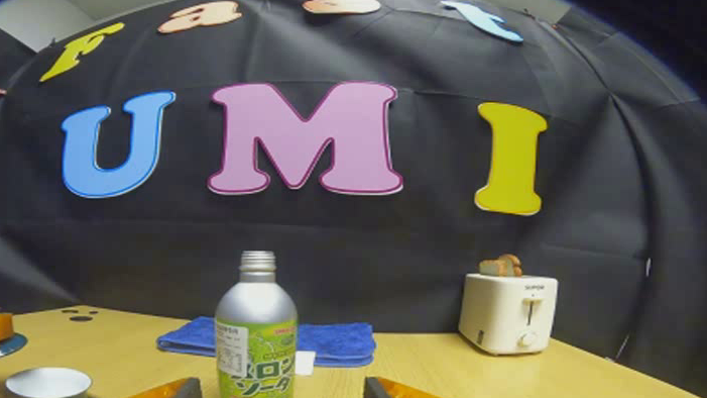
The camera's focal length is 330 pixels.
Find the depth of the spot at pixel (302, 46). roughly 62.8 centimeters
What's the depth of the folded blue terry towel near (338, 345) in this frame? roughly 44.9 centimeters
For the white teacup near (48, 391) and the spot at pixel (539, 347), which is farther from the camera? the spot at pixel (539, 347)
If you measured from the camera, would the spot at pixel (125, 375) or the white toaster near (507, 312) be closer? the spot at pixel (125, 375)
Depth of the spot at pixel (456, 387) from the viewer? roughly 33.0 centimeters
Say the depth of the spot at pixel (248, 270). roughly 22.9 centimeters
